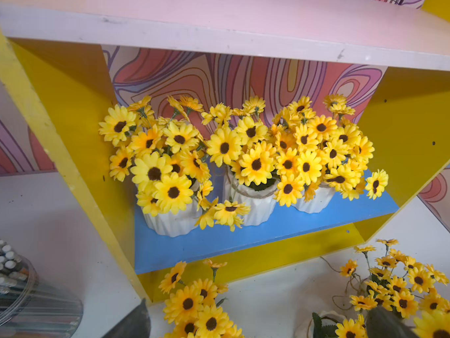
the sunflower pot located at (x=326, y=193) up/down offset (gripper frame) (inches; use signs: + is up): -3
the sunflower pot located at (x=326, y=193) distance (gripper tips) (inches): 12
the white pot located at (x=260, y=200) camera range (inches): 13
